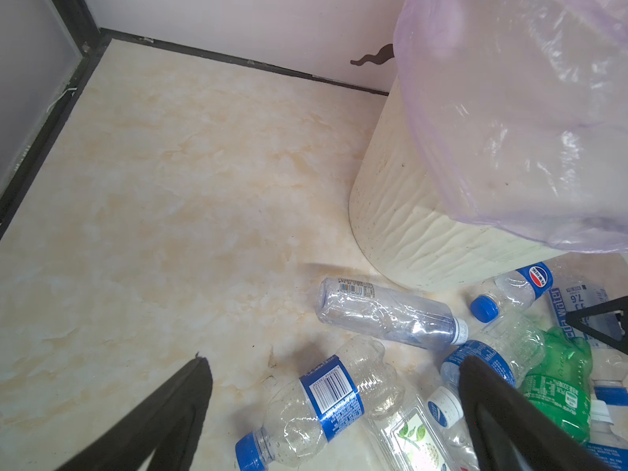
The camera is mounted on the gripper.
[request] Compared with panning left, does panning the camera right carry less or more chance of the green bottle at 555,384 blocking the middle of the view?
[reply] More
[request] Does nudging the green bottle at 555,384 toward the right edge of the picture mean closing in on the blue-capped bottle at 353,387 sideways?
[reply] No
